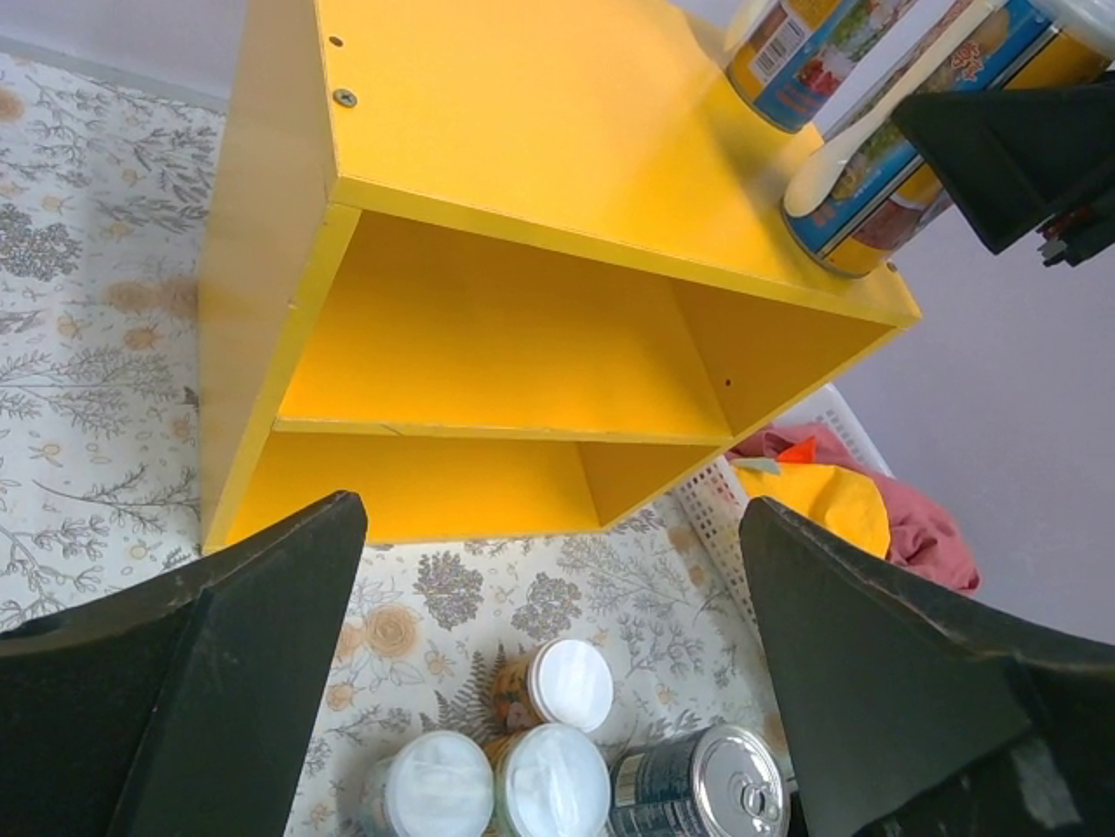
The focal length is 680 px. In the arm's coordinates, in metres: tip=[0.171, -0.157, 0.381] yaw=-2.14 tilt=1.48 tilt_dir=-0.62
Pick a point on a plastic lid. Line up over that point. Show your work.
Plastic lid: pixel (439, 780)
Spot straight below the gripper: (242, 745)
Offset right in the image: about 0.105 m
Offset up in the image: about -0.019 m
Image right, in the arm's axes = (cos(yaw), sin(yaw)) = (cos(-2.14), sin(-2.14)) = (-0.539, -0.842)
Image up, in the arm's axes = (-sin(yaw), cos(yaw)) = (0.842, -0.539)
Move = offset right * image right + offset up * image up = 0.105 * (-0.539, -0.842) + (-0.019) * (0.842, -0.539) = (-0.073, -0.078) m
Target = tip + move = (0.171, -0.157) + (-0.073, -0.078) = (0.098, -0.235) m
Length of the move = sqrt((-0.073)^2 + (-0.078)^2) = 0.107 m
Already lined up (within 0.02 m)? 0.107 >= 0.02, so no
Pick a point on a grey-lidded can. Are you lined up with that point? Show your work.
Grey-lidded can: pixel (709, 783)
Spot straight below the gripper: (242, 745)
Offset right in the image: about 0.280 m
Offset up in the image: about -0.015 m
Image right, in the arm's axes = (cos(yaw), sin(yaw)) = (cos(-2.14), sin(-2.14)) = (-0.539, -0.842)
Image up, in the arm's axes = (-sin(yaw), cos(yaw)) = (0.842, -0.539)
Move = offset right * image right + offset up * image up = 0.280 * (-0.539, -0.842) + (-0.015) * (0.842, -0.539) = (-0.164, -0.228) m
Target = tip + move = (0.171, -0.157) + (-0.164, -0.228) = (0.007, -0.385) m
Length of the move = sqrt((-0.164)^2 + (-0.228)^2) = 0.281 m
Lined up (within 0.02 m)? 0.281 >= 0.02, so no
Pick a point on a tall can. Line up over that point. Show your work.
Tall can: pixel (807, 44)
Spot straight below the gripper: (242, 745)
Offset right in the image: about 0.161 m
Offset up in the image: about 0.337 m
Image right, in the arm's axes = (cos(yaw), sin(yaw)) = (cos(-2.14), sin(-2.14)) = (-0.539, -0.842)
Image up, in the arm's axes = (-sin(yaw), cos(yaw)) = (0.842, -0.539)
Move = offset right * image right + offset up * image up = 0.161 * (-0.539, -0.842) + 0.337 * (0.842, -0.539) = (0.197, -0.317) m
Target = tip + move = (0.171, -0.157) + (0.197, -0.317) = (0.368, -0.474) m
Length of the move = sqrt(0.197^2 + (-0.317)^2) = 0.373 m
Already lined up (within 0.02 m)? 0.373 >= 0.02, so no
